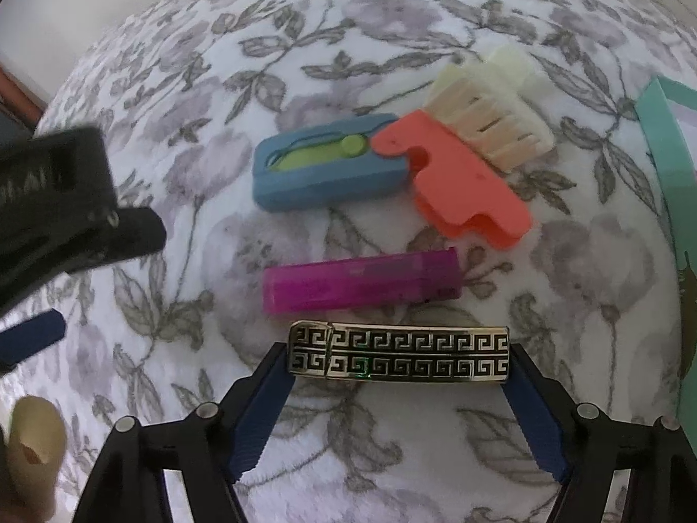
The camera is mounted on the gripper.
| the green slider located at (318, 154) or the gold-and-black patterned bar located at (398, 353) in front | The gold-and-black patterned bar. |
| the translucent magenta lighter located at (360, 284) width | 2 centimetres. |
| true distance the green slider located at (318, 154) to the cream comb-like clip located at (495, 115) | 7 centimetres. |
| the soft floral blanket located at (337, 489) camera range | 11 centimetres. |
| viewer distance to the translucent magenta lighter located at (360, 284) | 12 centimetres. |
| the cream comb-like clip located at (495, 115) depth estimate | 11 centimetres. |
